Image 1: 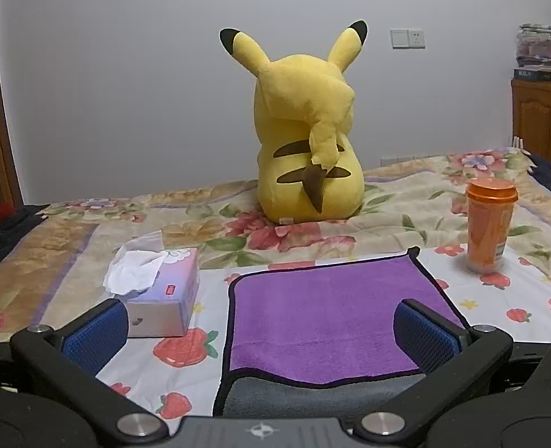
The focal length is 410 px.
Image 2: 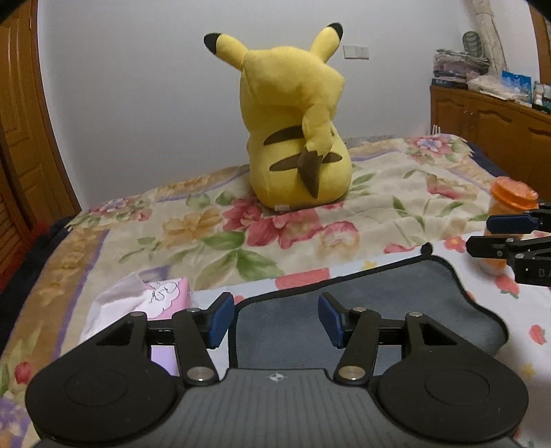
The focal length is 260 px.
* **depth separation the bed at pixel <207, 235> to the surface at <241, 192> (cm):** 12.3
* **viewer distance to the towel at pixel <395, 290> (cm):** 29.3
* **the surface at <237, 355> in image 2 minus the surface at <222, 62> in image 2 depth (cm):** -90.1
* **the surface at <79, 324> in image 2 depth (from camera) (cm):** 31.1
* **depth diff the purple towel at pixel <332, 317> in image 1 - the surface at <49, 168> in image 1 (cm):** -128.6
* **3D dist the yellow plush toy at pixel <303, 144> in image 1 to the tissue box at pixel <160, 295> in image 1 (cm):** 48.0
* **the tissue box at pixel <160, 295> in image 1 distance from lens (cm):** 48.2
